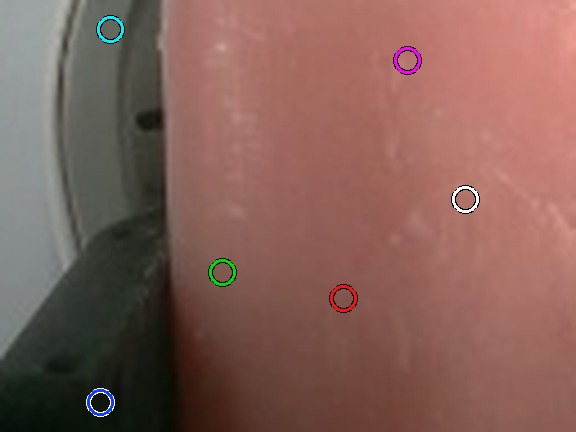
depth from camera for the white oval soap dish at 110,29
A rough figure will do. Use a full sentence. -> The white oval soap dish at 110,29 sits 111 mm from the camera.
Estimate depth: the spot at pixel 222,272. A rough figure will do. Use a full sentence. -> The estimated depth of the spot at pixel 222,272 from the camera is 80 mm.
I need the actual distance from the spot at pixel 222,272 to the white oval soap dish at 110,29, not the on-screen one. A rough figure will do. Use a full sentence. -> The vector from the spot at pixel 222,272 to the white oval soap dish at 110,29 has a length of 43 mm.
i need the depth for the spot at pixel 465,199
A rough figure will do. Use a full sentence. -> Looking through the camera, the spot at pixel 465,199 is about 74 mm away.
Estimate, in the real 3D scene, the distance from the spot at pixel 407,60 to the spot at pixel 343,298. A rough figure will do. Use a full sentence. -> In the real scene, the spot at pixel 407,60 and the spot at pixel 343,298 are separated by 19 mm, point to point.
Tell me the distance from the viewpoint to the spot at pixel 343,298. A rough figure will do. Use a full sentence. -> Measured from the camera, the spot at pixel 343,298 is 77 mm away.
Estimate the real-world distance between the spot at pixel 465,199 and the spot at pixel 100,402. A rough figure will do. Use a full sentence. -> Going straight from the spot at pixel 465,199 to the spot at pixel 100,402 covers 31 mm.
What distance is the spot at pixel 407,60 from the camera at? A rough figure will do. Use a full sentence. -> The spot at pixel 407,60 is at a depth of 74 mm.
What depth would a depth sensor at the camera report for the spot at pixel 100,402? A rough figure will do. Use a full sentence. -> The camera is separated from the spot at pixel 100,402 by 69 mm.
